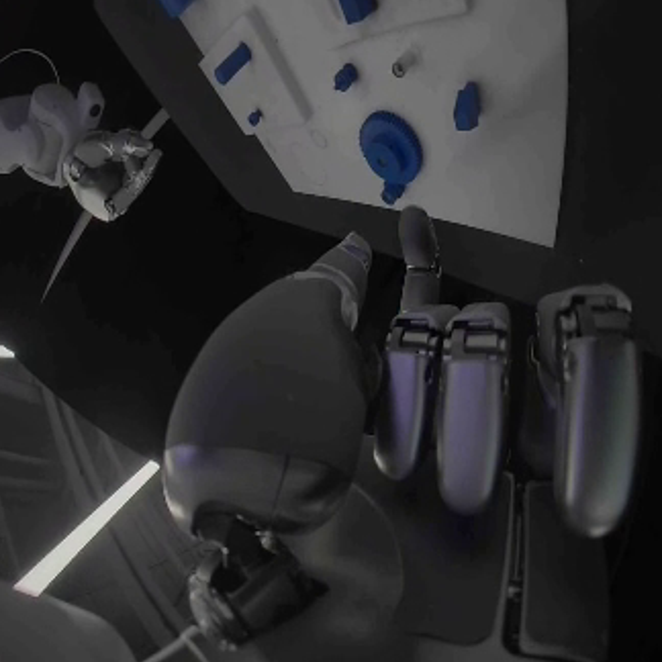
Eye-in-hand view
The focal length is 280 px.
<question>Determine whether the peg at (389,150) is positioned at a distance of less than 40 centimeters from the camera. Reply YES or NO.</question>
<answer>YES</answer>
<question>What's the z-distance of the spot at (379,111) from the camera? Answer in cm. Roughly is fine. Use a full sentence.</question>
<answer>From where the picture was taken, the spot at (379,111) is about 20 centimeters away.</answer>
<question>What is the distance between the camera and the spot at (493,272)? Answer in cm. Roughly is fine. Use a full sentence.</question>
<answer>The distance between the lens and the spot at (493,272) is 28 centimeters.</answer>
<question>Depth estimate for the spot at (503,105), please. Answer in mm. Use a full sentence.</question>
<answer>The camera is separated from the spot at (503,105) by 127 millimeters.</answer>
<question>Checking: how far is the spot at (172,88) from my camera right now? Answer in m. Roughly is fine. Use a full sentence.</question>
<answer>Along the camera's viewing axis, the spot at (172,88) is 0.42 meters out.</answer>
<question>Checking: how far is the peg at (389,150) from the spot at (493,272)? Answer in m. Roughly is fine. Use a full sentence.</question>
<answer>The vector from the peg at (389,150) to the spot at (493,272) has a length of 0.17 meters.</answer>
